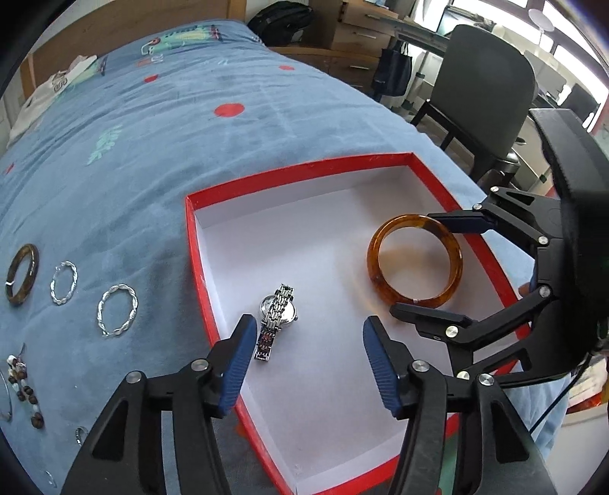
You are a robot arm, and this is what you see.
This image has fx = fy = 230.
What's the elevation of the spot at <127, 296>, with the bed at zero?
It's 0.00 m up.

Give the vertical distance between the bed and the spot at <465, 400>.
Its height is 0.07 m.

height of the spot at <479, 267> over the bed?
It's 0.02 m up.

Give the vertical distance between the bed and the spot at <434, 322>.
It's 0.03 m up.

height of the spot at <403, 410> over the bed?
Its height is 0.07 m.

